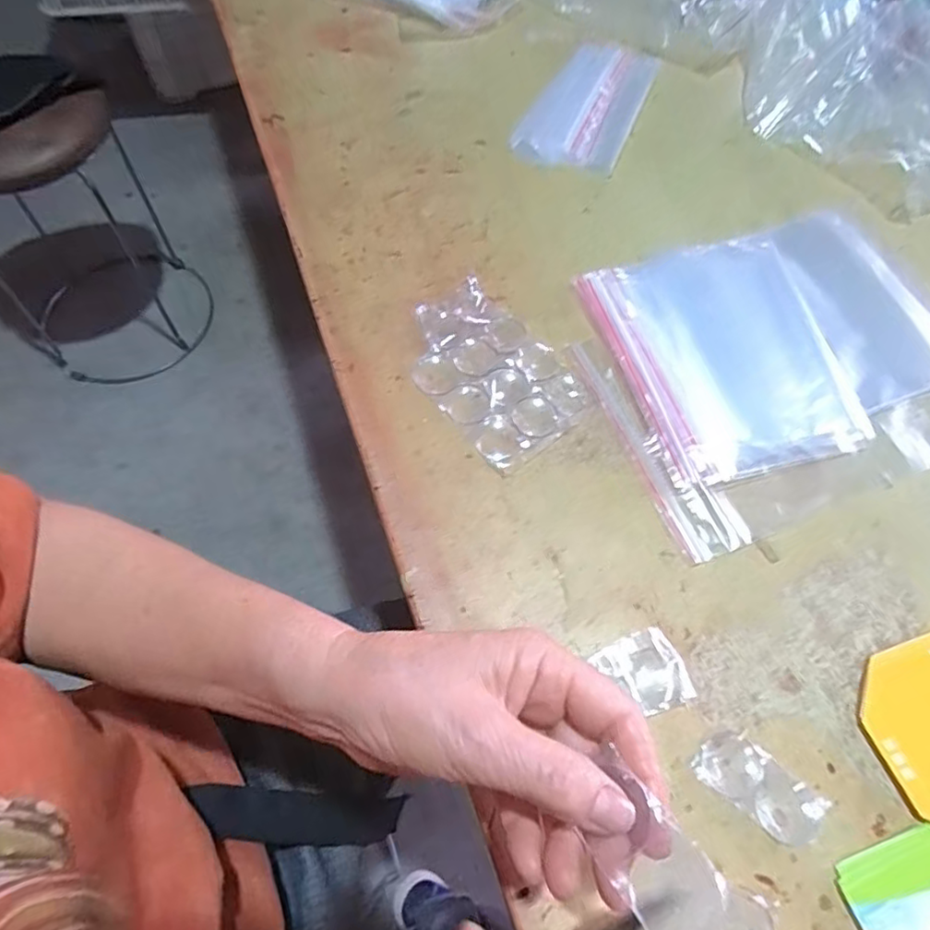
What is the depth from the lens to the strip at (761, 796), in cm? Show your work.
Edge pixels: (701, 743), (817, 834)
Physical size across the view: about 7.2 cm
Size in the image = sqrt((817 - 701)^2 + (834 - 743)^2) = 147 px
Focal length: about 610 px
Distance = focal length * physical size / size in the image = 610 * 7.2 / 147 = 29.9 cm
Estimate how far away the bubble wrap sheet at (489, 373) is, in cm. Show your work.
Edge pixels: (424, 303), (550, 442)
Physical size across the view: about 12.5 cm
Size in the image = sqrt((550 - 424)^2 + (442 - 303)^2) = 188 px
Distance = focal length * physical size / size in the image = 610 * 12.5 / 188 = 40.6 cm
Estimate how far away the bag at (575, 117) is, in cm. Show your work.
Edge pixels: (614, 45), (555, 166)
Physical size across the view: about 12.1 cm
Size in the image = sqrt((614 - 555)^2 + (166 - 45)^2) = 135 px
Distance = focal length * physical size / size in the image = 610 * 12.1 / 135 = 54.7 cm
